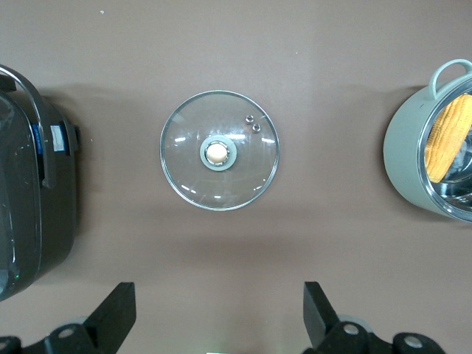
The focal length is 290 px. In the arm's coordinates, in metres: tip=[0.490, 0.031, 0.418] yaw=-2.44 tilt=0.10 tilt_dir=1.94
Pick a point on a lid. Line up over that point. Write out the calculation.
Lid: pixel (220, 140)
Going straight down, the gripper lands at: (240, 172)
Offset right in the picture: about -0.037 m
Offset up in the picture: about 0.066 m
Picture right, in the arm's axes = (cos(yaw), sin(yaw)) = (cos(-2.44), sin(-2.44)) = (-0.764, -0.645)
Picture up, in the arm's axes = (-sin(yaw), cos(yaw)) = (0.645, -0.764)
Move = offset right * picture right + offset up * picture up = -0.037 * (-0.764, -0.645) + 0.066 * (0.645, -0.764) = (0.071, -0.027) m
New position = tip + move = (0.490, 0.031) + (0.071, -0.027) = (0.561, 0.004) m
Distance to move = sqrt(0.071^2 + (-0.027)^2) = 0.076 m
Lined up before moving (within 0.02 m)? 0.076 >= 0.02, so no
